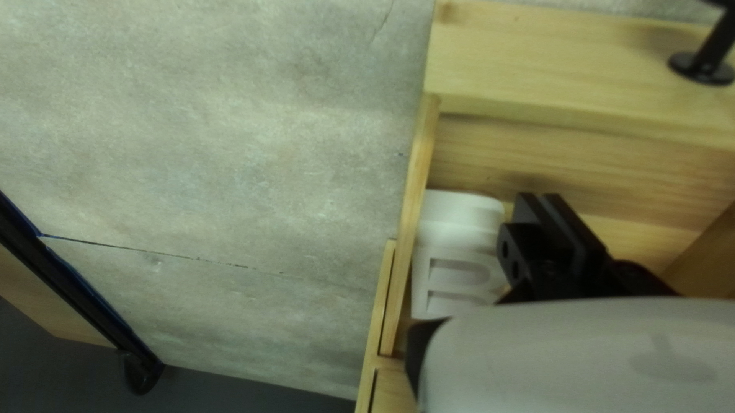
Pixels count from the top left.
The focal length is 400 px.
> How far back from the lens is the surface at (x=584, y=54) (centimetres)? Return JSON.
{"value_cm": 12.1}
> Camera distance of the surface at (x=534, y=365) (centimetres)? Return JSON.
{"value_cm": 6.9}
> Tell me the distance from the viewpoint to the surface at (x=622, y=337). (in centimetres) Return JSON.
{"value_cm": 7.3}
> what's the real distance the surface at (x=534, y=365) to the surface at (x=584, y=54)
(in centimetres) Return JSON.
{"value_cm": 9.6}
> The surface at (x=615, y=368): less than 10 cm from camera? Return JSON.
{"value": true}
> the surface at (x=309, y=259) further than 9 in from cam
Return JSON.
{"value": true}
